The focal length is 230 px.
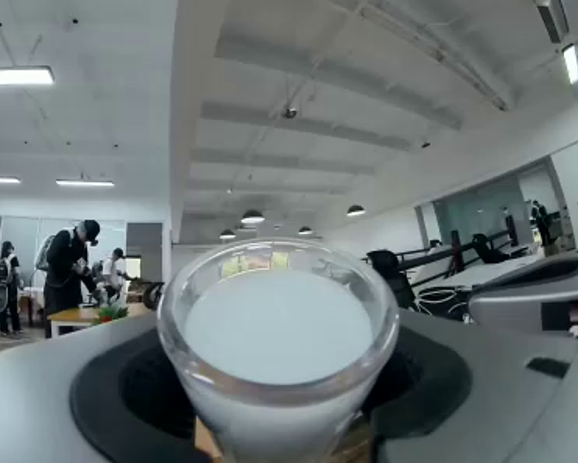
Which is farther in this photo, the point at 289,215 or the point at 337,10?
the point at 289,215

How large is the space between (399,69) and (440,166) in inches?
148.72

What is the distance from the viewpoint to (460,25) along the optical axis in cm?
195.2

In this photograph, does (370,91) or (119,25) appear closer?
(119,25)

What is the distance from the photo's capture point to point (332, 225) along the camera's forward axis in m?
9.116

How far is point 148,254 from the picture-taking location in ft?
18.609

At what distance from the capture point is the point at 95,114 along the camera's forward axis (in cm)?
302.9

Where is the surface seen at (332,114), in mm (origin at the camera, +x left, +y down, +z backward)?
(-916, -2344, -4357)

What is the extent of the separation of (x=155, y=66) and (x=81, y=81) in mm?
1236

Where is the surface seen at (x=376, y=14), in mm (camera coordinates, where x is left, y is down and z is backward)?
(-1026, -2343, -1872)

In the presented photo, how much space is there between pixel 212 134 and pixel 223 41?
7.845 feet

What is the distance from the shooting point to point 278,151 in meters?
5.617

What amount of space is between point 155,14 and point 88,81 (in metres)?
1.629

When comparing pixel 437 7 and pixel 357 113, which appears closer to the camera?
pixel 437 7

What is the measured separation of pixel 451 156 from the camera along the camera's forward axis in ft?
18.245

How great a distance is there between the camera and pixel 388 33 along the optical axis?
88.23 inches

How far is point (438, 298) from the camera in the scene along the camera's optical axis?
1.603 metres

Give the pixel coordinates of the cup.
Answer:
(276,346)
